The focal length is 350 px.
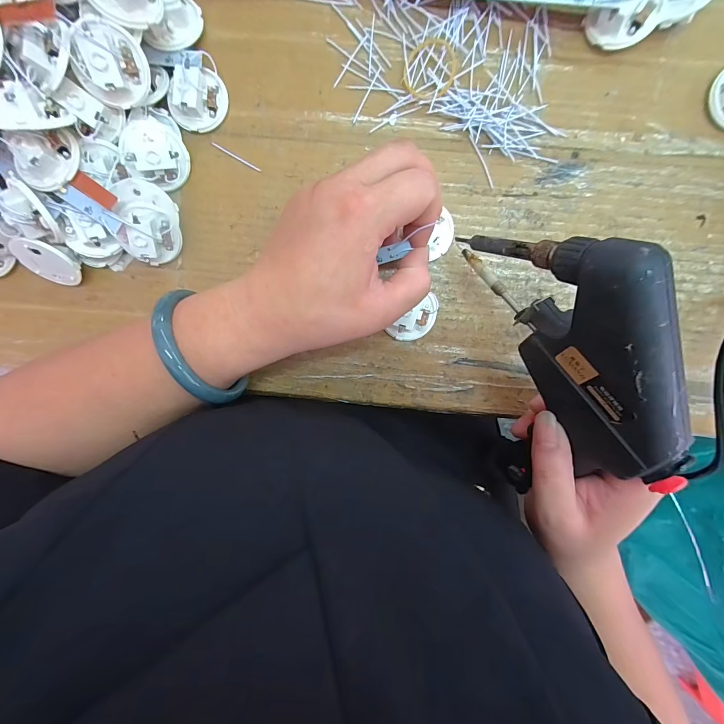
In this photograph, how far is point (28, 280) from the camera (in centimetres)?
25.0

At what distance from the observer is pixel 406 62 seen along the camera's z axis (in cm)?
21.5

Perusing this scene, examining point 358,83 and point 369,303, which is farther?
point 358,83

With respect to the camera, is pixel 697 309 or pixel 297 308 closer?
pixel 297 308

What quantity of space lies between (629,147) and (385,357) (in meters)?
0.204

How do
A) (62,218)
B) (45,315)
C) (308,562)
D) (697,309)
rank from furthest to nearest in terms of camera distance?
(45,315) > (697,309) > (62,218) > (308,562)

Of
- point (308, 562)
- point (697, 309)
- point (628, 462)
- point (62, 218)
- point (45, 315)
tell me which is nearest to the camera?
point (308, 562)

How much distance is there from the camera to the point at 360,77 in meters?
0.220

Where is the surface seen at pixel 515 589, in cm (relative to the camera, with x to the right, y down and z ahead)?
(6.9, 10.2, 15.5)

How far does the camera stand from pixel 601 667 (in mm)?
149

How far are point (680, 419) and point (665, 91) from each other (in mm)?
212

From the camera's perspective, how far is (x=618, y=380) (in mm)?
146

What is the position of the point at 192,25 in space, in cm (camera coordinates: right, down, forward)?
(-10.5, -20.8, 21.4)

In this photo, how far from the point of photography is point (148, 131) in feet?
0.696

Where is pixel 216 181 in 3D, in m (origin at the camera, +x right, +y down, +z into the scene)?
(-0.099, -0.122, 0.235)

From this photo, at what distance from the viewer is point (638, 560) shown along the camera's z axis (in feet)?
1.914

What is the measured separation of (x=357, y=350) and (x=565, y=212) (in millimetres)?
165

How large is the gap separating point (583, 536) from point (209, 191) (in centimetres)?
31.6

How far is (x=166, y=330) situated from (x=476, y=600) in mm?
196

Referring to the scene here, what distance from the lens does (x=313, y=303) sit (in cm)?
16.9

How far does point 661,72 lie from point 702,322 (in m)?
0.159

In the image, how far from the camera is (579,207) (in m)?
0.226

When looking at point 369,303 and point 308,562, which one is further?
point 369,303
